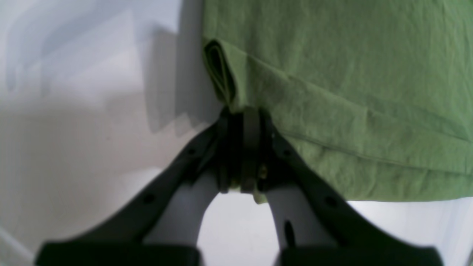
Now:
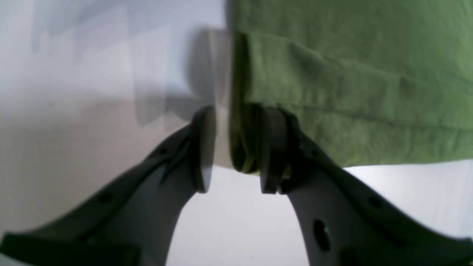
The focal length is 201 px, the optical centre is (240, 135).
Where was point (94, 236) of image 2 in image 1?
on the gripper
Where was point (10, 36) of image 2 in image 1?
out of view
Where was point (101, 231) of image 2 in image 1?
on the gripper
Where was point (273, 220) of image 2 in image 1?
out of view
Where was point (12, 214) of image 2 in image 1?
out of view
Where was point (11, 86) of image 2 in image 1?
out of view
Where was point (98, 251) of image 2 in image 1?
on the gripper
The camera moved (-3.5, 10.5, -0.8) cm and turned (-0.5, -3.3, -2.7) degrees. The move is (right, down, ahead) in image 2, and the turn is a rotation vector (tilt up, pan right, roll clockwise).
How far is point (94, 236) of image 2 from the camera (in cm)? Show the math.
In image 1: it moves with the camera, so can't triangulate
Estimated depth ≈ 4.8 cm
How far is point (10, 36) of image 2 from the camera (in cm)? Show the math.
In image 1: out of view, so can't triangulate
Estimated depth ≈ 11.4 cm
